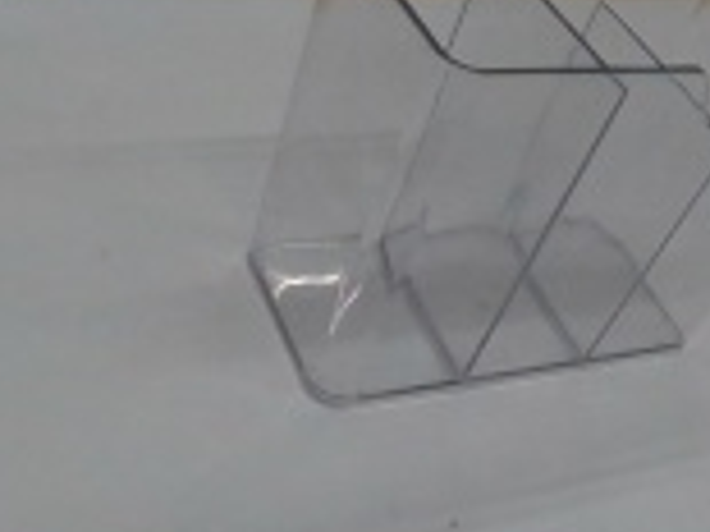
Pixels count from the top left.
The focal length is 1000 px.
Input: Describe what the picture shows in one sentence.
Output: A clear plastic organizer with upright dividers stands on a plain pale grey surface.
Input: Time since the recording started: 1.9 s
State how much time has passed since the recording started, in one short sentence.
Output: 1.9 seconds have passed since the recording started.
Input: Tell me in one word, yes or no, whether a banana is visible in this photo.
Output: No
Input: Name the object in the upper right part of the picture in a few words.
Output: A clear divided organizer
Input: How far into the scene is point (327, 6), counting from the camera in cm?
Output: The camera is 22 centimetres from point (327, 6).
